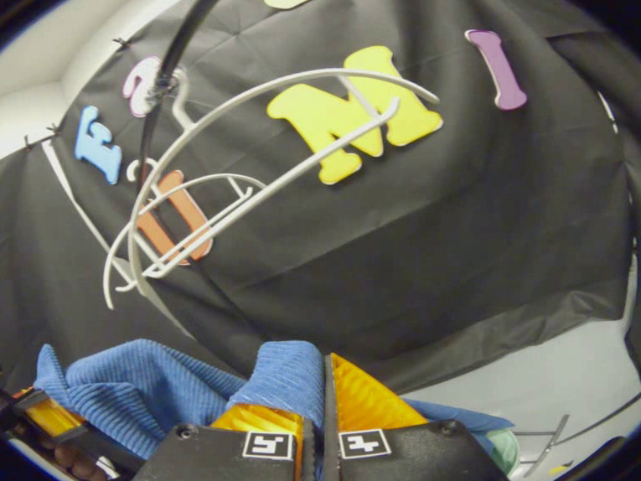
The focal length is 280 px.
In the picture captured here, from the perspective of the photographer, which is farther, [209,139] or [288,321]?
[288,321]

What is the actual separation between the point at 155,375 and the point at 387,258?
73.7 centimetres

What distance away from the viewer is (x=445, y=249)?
0.766m

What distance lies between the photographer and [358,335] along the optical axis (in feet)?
3.078

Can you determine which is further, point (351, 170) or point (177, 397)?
point (351, 170)

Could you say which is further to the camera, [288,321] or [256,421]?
[288,321]

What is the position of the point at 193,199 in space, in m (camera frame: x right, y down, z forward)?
(-0.379, -0.142, 0.727)

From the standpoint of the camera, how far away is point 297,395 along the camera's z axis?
9.4cm

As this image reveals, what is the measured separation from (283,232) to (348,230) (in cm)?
18.7

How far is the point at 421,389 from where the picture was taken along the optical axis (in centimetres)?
111.6

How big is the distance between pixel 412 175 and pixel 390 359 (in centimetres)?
89.7

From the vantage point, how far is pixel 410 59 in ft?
1.625

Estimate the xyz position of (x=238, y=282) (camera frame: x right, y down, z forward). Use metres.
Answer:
(-0.273, 0.158, 0.849)

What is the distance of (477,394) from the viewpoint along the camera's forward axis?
0.895 m

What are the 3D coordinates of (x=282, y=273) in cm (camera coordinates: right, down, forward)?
(-11.8, 11.7, 82.2)

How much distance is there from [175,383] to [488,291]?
1.057 m

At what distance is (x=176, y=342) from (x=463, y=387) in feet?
4.197

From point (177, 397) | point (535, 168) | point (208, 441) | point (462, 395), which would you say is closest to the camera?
point (208, 441)

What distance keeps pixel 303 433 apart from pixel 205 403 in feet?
0.227

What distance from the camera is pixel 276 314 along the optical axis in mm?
894

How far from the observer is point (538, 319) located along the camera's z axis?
2.961 feet

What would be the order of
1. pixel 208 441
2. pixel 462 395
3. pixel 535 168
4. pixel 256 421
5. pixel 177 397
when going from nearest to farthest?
pixel 208 441, pixel 256 421, pixel 177 397, pixel 535 168, pixel 462 395

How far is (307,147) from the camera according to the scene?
64.5 centimetres
